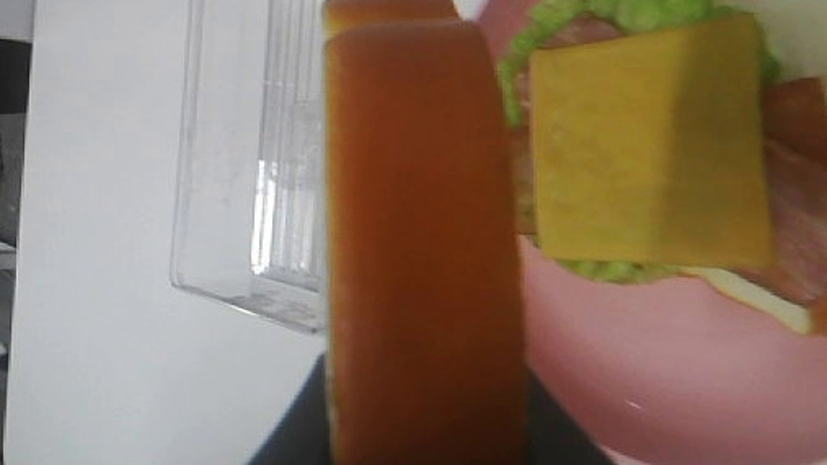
If the robot grabbed at the view's centre and missed the cheese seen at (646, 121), which way should the next attempt move, left or right? right
Assuming x increases rightward, does the cheese have a larger x-coordinate than the image's centre pixel? yes
